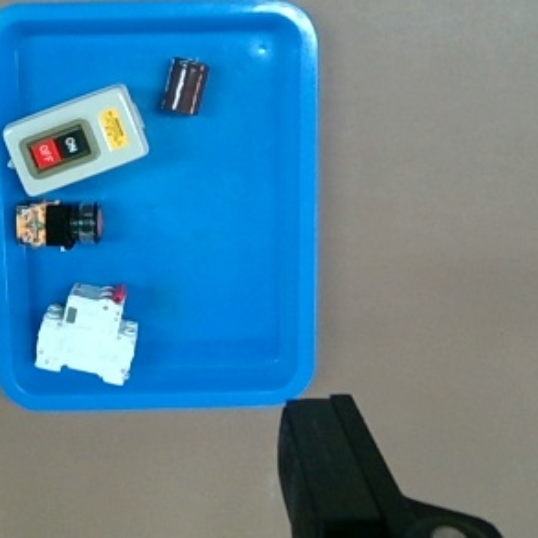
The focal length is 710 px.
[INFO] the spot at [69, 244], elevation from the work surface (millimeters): 29
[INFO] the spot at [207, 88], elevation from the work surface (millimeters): 0
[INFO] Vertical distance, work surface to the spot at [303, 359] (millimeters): 30
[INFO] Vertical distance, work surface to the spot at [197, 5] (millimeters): 26
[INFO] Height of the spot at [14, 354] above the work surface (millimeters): 29
